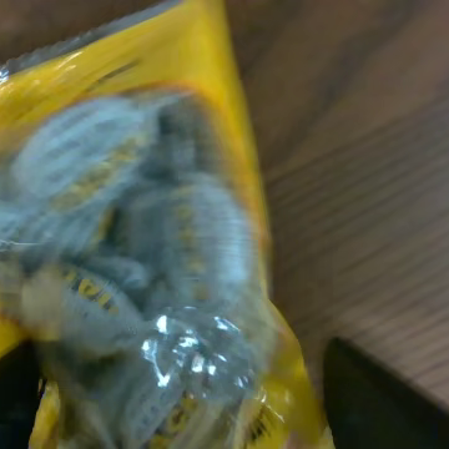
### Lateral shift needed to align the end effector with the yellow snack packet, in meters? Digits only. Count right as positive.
-0.023

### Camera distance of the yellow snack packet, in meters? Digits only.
0.085

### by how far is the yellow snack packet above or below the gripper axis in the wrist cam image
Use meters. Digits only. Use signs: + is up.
0.045

